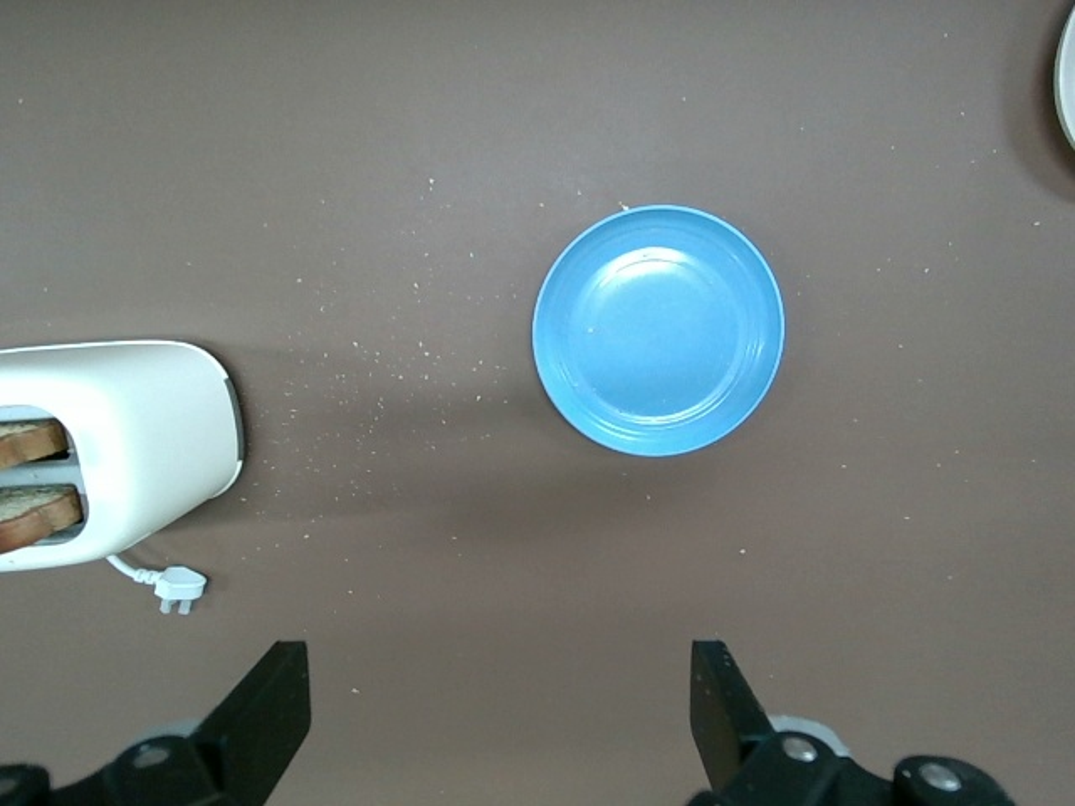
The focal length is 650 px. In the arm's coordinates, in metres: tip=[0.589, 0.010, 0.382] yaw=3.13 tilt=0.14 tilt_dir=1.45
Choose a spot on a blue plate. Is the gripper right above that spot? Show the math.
Blue plate: at (659, 318)
Where the gripper would land: (538, 377)
Error right in the image ≈ 0.098 m
Error up in the image ≈ 0.048 m
Image right, in the arm's axes = (cos(yaw), sin(yaw)) = (cos(3.13), sin(3.13)) = (-1.000, 0.012)
Image up, in the arm's axes = (-sin(yaw), cos(yaw)) = (-0.012, -1.000)
Move = error right · image right + error up · image up = 0.098 · (-1.000, 0.012) + 0.048 · (-0.012, -1.000) = (-0.099, -0.047) m
Goal = tip + move = (0.589, 0.010) + (-0.099, -0.047) = (0.490, -0.037) m
Distance to move = √((-0.099)² + (-0.047)²) = 0.110 m
Lined up (within 0.02 m)? 0.110 ≥ 0.02, so no
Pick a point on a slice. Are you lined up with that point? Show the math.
Slice: at (36, 512)
Where the gripper would land: (538, 377)
Error right in the image ≈ -0.287 m
Error up in the image ≈ -0.040 m
Image right, in the arm's axes = (cos(yaw), sin(yaw)) = (cos(3.13), sin(3.13)) = (-1.000, 0.012)
Image up, in the arm's axes = (-sin(yaw), cos(yaw)) = (-0.012, -1.000)
Move = error right · image right + error up · image up = -0.287 · (-1.000, 0.012) + (-0.040) · (-0.012, -1.000) = (0.287, 0.037) m
Goal = tip + move = (0.589, 0.010) + (0.287, 0.037) = (0.876, 0.047) m
Distance to move = √(0.287² + 0.037²) = 0.289 m
Lined up (within 0.02 m)? 0.289 ≥ 0.02, so no
